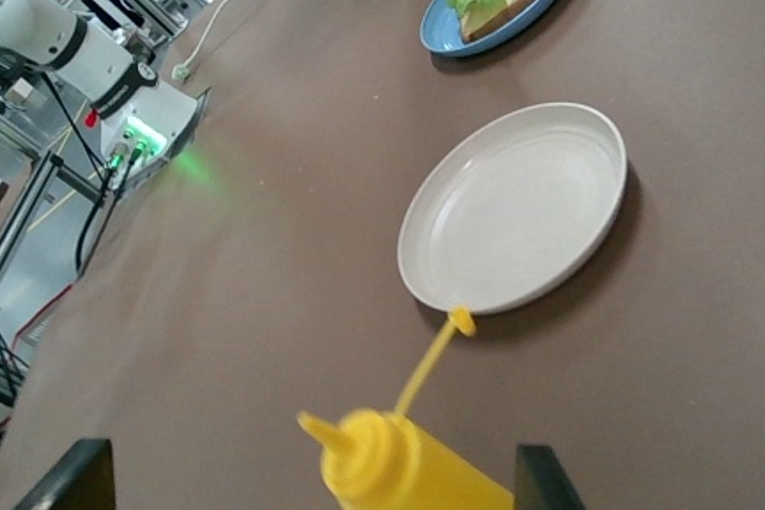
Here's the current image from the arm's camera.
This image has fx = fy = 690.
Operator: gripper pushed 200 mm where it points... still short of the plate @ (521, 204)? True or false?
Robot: True.
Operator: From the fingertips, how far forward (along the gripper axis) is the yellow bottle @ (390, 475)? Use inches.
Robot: 4.4 in.
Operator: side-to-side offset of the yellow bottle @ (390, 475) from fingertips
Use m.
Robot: 0.022 m right.
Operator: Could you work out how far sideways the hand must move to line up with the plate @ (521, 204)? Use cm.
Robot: 13.8 cm right.
